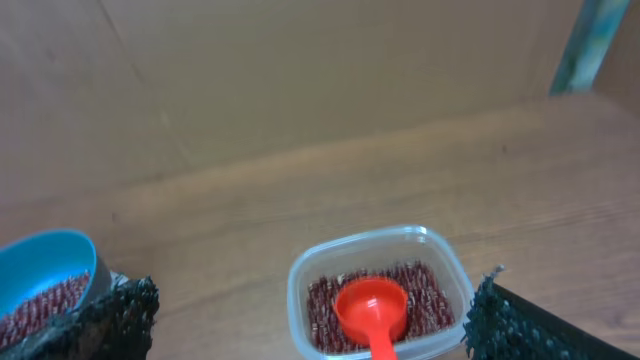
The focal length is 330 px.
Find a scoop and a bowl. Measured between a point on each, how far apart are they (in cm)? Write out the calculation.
Scoop: at (370, 305), depth ≈ 31.3 cm
Bowl: at (381, 248), depth ≈ 33.3 cm
Gap in the image plane ≈ 5.3 cm
Depth gap = 33.3 − 31.3 = 2.0 cm
Straight-line distance = √(gap in the image plane² + depth gap²) = √(5.3² + 2.0²) = 5.7 cm
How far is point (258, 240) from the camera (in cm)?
44.1
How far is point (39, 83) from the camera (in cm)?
45.3
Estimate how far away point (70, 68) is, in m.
0.45
